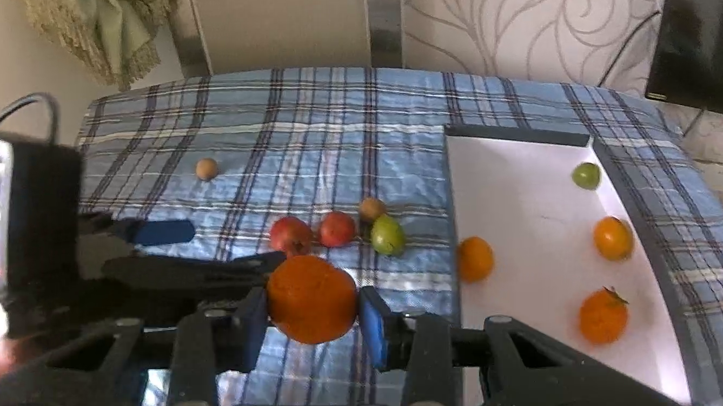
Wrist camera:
Question: If the picture were reflected across its vertical centre line, is the orange fruit located at [602, 311] then to the right or left of the green fruit located at [386, 233]?
Answer: left

Question: If the green fruit located at [386, 233] were packed so it is in the same image column as the orange fruit located at [602, 311], would that mean pushing it right?
Answer: yes

Question: Pulled directly away from the camera, would the green fruit located at [386, 233] lead the way ahead of the orange fruit located at [602, 311]?
Answer: yes

Question: Suppose a laser rangefinder on the camera measures both. Which reflection returns later, the green fruit located at [386, 233] or the orange fruit located at [602, 311]?
Answer: the green fruit

